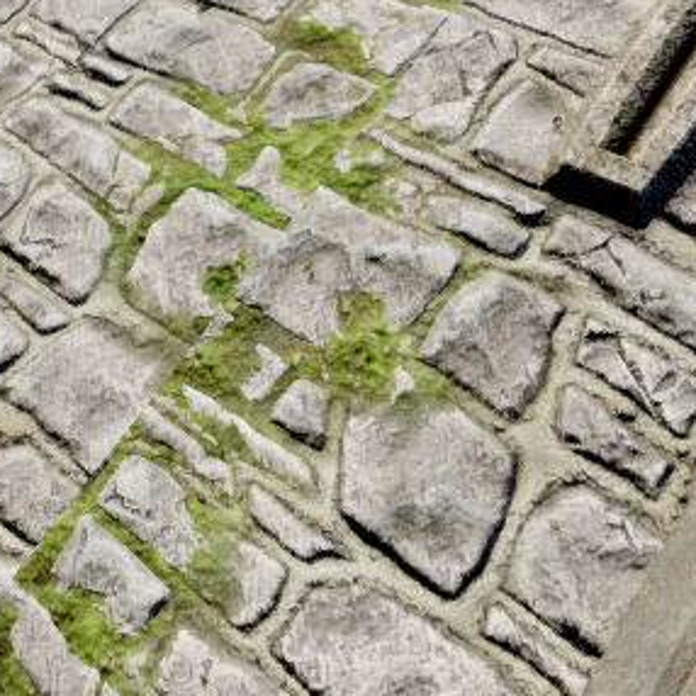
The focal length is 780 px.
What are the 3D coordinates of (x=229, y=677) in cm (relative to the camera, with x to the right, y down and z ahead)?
(-49, 133, 334)

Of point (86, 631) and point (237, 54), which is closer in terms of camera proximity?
point (86, 631)

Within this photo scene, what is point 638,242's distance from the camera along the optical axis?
3.64 meters

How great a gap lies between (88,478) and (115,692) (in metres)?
0.96

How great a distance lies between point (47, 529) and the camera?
3.79m

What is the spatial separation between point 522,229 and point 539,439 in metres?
1.03

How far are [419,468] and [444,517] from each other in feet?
0.75

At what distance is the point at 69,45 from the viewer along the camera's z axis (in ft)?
16.5

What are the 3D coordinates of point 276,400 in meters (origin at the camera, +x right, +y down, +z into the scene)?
(-0.35, 0.23, 3.74)

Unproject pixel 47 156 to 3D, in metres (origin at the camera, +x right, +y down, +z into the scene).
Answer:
(-1.88, -1.21, 4.69)

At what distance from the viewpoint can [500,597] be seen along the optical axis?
324 cm

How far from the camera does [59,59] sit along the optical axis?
500 cm

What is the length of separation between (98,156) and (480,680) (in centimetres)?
348

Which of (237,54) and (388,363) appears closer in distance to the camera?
(388,363)

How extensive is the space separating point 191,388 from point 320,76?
1.99 metres

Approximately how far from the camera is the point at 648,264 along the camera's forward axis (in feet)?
11.8

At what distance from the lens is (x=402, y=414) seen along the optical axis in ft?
11.8

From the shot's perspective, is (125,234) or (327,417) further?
(125,234)

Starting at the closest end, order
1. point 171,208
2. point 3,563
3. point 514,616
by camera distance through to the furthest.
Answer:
point 514,616 → point 3,563 → point 171,208

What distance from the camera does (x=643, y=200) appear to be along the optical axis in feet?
11.9

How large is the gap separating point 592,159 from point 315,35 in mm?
1924

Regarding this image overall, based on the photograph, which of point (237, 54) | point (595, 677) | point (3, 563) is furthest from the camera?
point (237, 54)

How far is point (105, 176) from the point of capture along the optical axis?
453 centimetres
